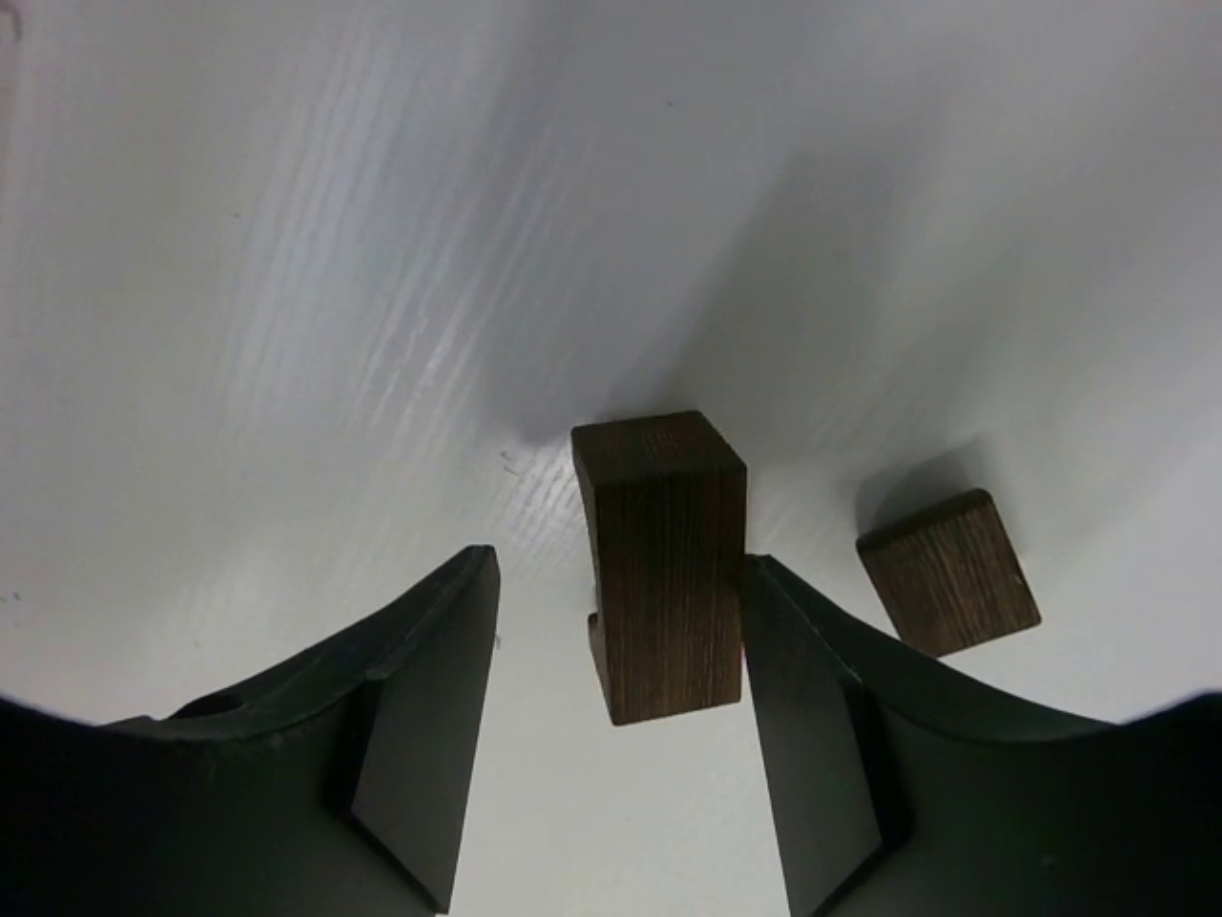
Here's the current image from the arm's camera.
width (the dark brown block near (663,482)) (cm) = 2.7
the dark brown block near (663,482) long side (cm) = 5.9
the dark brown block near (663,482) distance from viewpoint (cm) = 12.7
